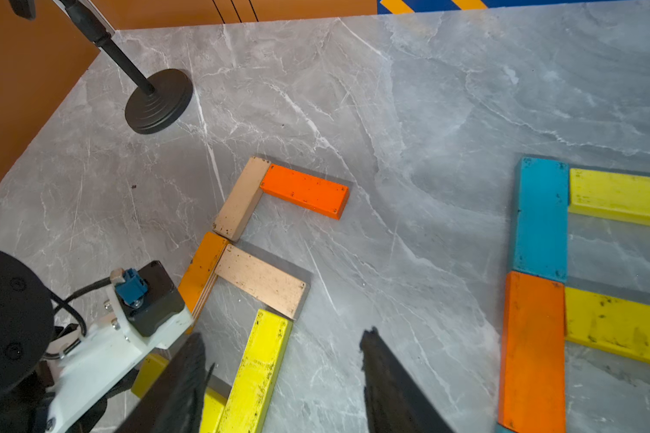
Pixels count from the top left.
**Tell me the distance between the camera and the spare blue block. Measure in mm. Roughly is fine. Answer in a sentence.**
It's about 213 mm away.

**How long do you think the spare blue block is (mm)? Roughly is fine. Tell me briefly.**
Roughly 89 mm at its longest.

